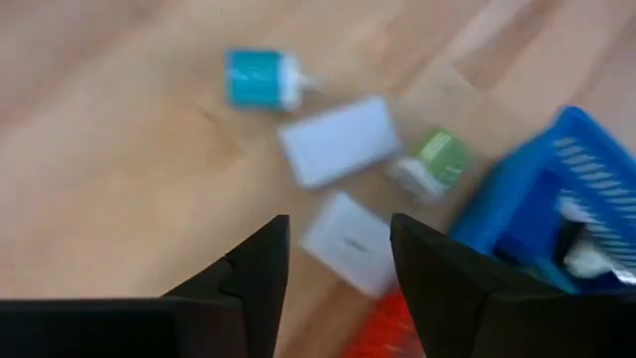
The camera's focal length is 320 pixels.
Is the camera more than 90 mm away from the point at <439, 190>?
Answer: Yes.
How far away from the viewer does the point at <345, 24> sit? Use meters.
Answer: About 0.21 m.
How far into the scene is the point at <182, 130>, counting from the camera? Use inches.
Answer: About 7 in.
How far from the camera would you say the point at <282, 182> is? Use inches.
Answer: About 7 in.
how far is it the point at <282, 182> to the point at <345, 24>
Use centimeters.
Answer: About 11 cm.
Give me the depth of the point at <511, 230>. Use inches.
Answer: About 7 in.
